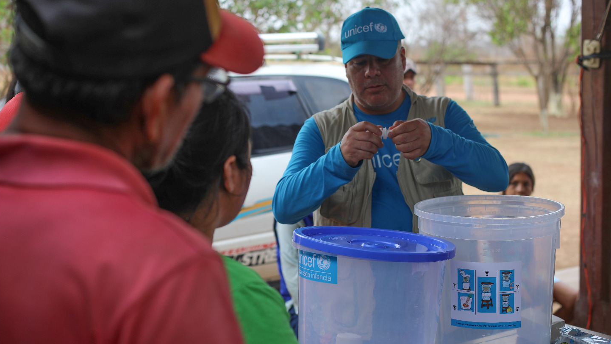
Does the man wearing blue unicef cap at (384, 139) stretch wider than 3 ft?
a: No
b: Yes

a

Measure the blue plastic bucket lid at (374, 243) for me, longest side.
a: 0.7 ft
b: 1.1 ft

b

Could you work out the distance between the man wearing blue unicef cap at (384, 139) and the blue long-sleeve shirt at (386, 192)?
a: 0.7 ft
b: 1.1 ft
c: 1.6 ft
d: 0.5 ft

d

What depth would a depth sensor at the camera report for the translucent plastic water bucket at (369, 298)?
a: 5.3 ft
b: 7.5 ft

a

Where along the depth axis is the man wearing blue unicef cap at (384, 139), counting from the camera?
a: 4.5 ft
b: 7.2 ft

b

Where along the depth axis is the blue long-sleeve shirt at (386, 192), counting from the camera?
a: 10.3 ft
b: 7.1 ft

b

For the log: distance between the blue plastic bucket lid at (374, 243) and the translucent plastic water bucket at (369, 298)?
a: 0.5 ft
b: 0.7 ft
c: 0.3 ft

a

